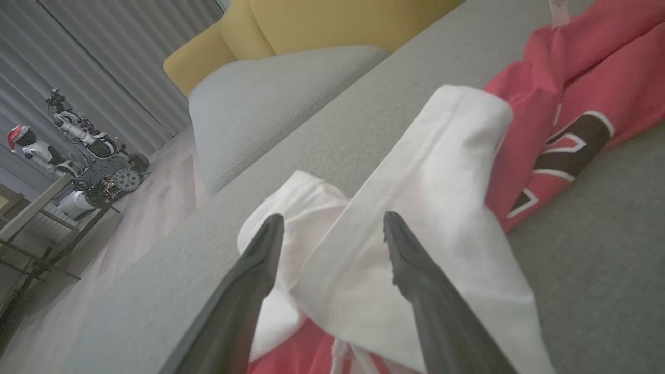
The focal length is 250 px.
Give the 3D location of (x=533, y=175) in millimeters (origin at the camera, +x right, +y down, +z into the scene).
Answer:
(108, -13, 134)

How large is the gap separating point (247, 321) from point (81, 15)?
3.84m

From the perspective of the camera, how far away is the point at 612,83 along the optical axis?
0.14 metres

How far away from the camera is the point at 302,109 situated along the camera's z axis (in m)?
0.56

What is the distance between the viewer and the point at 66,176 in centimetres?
165.7

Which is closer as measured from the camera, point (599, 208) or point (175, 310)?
point (599, 208)

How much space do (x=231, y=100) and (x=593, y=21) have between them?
2.879ft

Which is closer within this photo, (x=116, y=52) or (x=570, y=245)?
(x=570, y=245)

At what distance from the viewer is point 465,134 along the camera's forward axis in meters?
0.12

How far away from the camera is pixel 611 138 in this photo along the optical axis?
0.426 feet

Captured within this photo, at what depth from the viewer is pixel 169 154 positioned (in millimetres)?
2595

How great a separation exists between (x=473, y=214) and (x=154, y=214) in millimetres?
1916

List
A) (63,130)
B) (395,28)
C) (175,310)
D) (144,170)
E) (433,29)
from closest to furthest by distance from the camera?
(175,310)
(433,29)
(395,28)
(63,130)
(144,170)

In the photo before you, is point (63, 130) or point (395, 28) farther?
point (63, 130)

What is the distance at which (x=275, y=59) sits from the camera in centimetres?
105.6

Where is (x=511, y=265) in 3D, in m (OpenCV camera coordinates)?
(0.077, 0.029, 0.107)

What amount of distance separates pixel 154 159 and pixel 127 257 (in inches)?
75.38

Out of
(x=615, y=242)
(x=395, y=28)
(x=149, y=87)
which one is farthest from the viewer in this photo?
(x=149, y=87)

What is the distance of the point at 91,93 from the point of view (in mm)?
2632

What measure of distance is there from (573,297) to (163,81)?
12.312ft

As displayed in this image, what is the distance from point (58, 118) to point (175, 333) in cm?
279.4

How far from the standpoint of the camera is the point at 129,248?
1.42 m

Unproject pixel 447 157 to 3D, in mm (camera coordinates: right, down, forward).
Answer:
(54, -20, 120)
